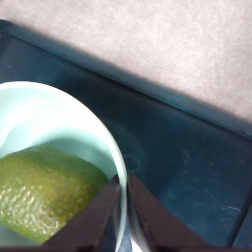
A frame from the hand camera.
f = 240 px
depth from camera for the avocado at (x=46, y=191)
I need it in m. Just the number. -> 0.122
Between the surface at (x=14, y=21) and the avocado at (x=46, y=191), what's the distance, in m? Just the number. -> 0.163
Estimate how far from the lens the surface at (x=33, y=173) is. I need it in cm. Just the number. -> 12.9
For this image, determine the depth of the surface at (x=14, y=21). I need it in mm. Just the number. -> 208
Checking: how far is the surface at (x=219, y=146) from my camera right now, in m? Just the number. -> 0.169
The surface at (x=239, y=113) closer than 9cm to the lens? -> nope
